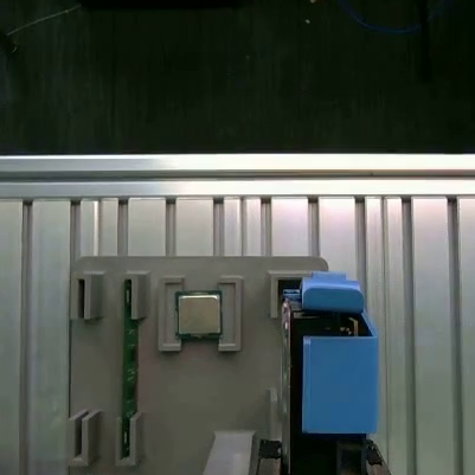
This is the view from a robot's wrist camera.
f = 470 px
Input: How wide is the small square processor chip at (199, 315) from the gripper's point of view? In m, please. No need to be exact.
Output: approximately 0.03m
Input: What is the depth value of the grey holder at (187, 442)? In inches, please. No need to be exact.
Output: approximately 15in
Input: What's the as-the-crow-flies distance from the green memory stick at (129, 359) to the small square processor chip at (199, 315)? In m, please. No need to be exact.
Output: approximately 0.06m
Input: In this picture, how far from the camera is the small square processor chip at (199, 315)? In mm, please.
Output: approximately 366mm
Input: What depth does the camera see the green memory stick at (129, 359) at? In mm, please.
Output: approximately 359mm
